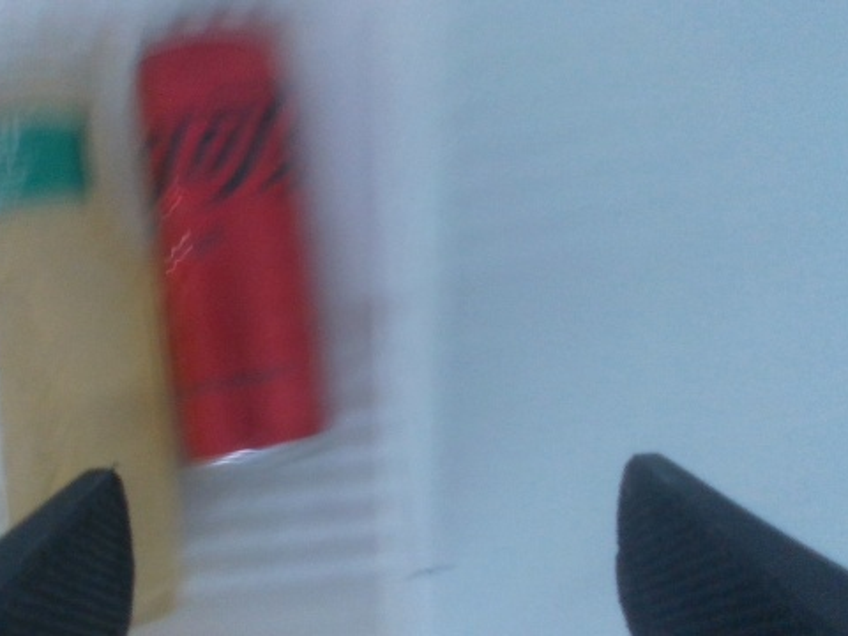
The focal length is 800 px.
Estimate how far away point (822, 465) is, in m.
0.313
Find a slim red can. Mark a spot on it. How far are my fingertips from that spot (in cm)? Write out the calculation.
Where the fingertips would meet: at (380, 514), depth ≈ 11.9 cm
Slim red can: at (228, 248), depth ≈ 26.3 cm
Forward = object depth - fingertip depth = 26.3 - 11.9 = 14.4 cm
Right of the fingertips ≈ -4.5 cm
Down from the fingertips ≈ -5.3 cm
Straight-line distance = √(forward² + right² + down²) = √(14.4² + (-4.5)² + (-5.3)²) = 16.0 cm
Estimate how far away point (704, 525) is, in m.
0.093
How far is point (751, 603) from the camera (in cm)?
8.3
